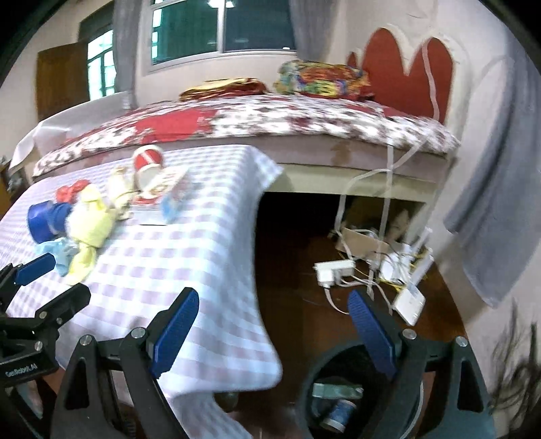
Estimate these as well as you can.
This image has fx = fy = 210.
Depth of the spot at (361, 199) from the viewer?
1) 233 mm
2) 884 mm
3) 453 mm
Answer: 2
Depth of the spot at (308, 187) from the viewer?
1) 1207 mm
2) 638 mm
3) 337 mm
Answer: 2
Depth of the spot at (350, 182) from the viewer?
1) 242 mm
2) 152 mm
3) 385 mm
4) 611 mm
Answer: 4
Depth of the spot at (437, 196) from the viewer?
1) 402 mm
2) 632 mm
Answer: 2
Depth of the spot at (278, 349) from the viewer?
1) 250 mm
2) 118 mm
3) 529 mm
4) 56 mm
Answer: 3
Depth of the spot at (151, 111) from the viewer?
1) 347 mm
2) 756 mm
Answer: 2
